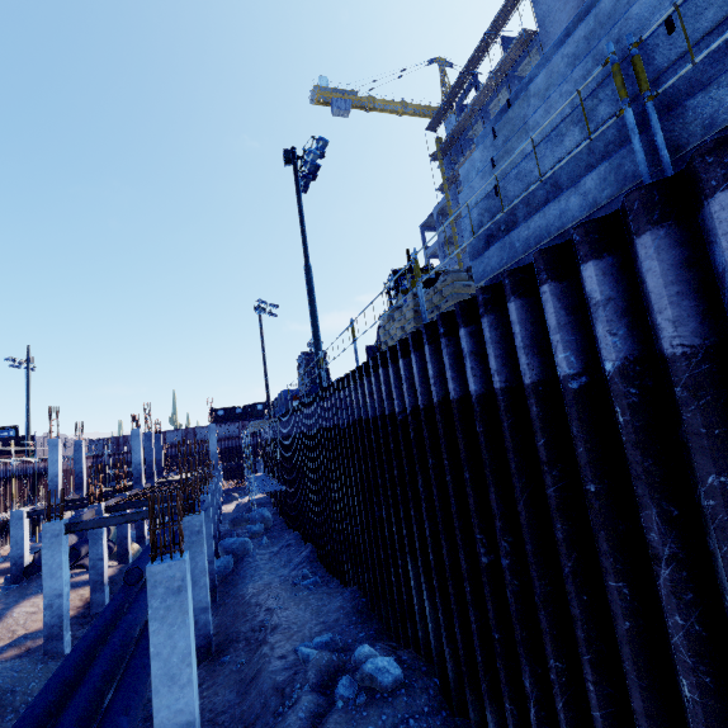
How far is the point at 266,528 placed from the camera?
25.0 m

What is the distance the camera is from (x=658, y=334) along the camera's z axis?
3018 millimetres

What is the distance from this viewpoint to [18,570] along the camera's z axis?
21504 mm

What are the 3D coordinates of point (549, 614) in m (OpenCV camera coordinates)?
(1.95, 2.63, 4.31)

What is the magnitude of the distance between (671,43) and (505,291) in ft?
7.75

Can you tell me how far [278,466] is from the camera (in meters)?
26.3

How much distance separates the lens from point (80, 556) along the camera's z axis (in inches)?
870

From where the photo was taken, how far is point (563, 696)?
13.8 ft

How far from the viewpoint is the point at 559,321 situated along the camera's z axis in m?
3.84

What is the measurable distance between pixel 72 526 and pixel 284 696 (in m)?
11.7

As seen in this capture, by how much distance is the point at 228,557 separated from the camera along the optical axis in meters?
18.8

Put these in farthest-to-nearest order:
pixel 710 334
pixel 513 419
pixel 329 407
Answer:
pixel 329 407
pixel 513 419
pixel 710 334

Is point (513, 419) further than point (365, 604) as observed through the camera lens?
No

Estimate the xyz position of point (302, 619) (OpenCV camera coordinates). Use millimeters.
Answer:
(-1588, 6599, 10484)

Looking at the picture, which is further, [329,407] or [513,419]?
[329,407]

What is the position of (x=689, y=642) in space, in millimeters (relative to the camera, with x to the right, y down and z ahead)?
(2353, 2013, 2979)

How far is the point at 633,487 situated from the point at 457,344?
282 centimetres

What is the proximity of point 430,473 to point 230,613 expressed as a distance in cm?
1133

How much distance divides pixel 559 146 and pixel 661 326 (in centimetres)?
263

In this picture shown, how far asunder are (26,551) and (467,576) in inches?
1051

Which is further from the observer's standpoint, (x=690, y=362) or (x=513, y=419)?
(x=513, y=419)

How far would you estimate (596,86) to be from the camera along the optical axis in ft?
13.2

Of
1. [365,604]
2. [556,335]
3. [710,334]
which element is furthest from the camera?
[365,604]
